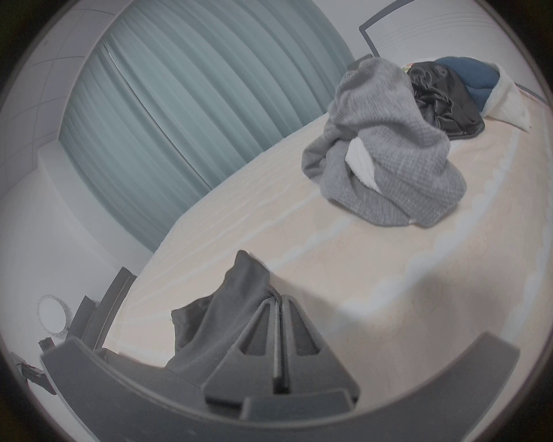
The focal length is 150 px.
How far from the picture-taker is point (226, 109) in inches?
38.38

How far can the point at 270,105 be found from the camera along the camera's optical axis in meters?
0.981

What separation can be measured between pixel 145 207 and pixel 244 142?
4.943ft

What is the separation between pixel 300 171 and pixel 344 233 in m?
0.205

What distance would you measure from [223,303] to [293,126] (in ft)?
4.188

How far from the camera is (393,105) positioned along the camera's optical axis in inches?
3.27

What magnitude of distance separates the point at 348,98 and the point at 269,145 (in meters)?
1.139

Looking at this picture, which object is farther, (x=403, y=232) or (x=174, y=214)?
(x=174, y=214)

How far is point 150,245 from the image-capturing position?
6.237ft

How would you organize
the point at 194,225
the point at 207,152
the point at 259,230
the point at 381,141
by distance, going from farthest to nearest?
the point at 207,152, the point at 194,225, the point at 259,230, the point at 381,141

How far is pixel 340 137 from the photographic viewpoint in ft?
0.579

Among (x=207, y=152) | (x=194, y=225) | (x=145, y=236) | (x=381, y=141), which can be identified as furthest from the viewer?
(x=145, y=236)

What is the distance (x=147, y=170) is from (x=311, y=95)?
1.716 metres

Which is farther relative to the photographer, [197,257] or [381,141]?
[197,257]

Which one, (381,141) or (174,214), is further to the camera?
(174,214)

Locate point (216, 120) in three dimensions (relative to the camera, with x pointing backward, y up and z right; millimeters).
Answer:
(-1018, 815, -479)

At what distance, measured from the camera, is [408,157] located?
0.260ft

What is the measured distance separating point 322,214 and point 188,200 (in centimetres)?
161.3

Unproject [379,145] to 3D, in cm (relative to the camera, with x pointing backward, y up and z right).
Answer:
(-9.8, 6.1, 8.3)

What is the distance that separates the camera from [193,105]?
927 millimetres

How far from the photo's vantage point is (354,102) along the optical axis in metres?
0.124

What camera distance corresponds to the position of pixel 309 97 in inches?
37.36

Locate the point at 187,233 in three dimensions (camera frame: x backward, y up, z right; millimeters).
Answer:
(-543, -50, -352)
